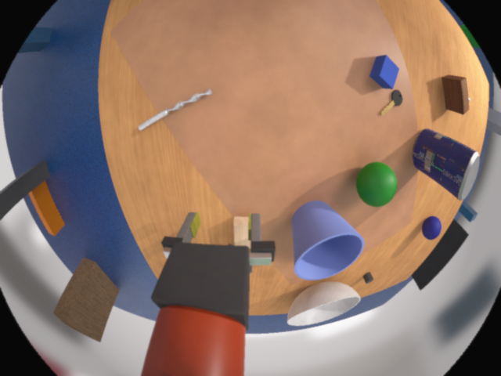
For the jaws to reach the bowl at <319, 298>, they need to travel 17 centimeters right, 21 centimeters down and 1 centimeter back.
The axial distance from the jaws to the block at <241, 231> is 2 centimeters.
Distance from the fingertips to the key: 26 centimeters.
